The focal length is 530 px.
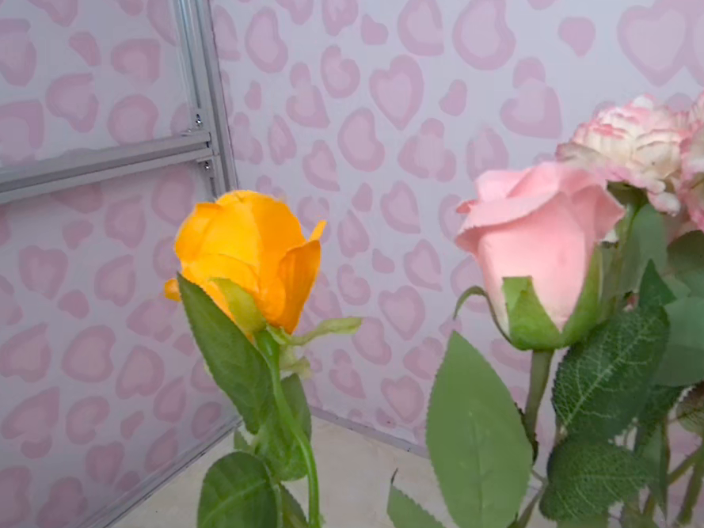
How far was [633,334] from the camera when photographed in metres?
0.167

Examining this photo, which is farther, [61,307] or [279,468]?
[61,307]

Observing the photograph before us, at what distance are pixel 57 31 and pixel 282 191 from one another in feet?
0.991

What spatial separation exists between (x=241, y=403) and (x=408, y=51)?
1.653 feet

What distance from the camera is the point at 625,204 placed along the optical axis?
0.771ft

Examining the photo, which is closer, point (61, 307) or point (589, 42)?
point (589, 42)

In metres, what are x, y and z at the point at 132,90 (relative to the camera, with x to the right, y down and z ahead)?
(-0.272, -0.204, 0.722)

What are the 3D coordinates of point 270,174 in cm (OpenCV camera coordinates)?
(-11.1, -11.8, 78.6)

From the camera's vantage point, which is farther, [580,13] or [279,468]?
[580,13]

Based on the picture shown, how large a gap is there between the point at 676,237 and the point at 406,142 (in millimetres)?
450

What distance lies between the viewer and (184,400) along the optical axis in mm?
849

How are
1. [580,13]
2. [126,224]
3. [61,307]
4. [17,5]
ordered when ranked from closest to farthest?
[580,13], [17,5], [61,307], [126,224]

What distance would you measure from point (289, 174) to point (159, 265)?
0.719ft

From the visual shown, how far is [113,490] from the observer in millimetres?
776

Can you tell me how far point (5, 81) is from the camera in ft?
2.018

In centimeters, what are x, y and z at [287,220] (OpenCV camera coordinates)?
(-2.6, -1.7, 23.6)

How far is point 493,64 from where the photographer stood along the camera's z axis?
0.555 metres

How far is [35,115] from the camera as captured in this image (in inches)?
25.22

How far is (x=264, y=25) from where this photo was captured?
713mm

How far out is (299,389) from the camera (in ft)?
0.759

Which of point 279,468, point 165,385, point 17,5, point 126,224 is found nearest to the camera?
point 279,468

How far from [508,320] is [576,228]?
36 mm

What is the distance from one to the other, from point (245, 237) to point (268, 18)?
0.564 meters
